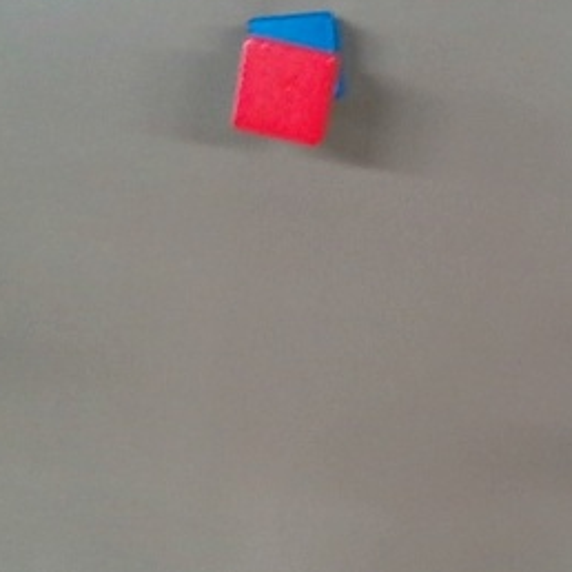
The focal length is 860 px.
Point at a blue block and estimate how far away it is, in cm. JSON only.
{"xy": [307, 29], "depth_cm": 50.0}
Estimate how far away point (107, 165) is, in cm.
57.8
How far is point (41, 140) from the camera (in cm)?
57.4
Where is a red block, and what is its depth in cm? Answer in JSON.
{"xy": [282, 78], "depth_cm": 46.4}
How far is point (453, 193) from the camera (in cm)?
57.5
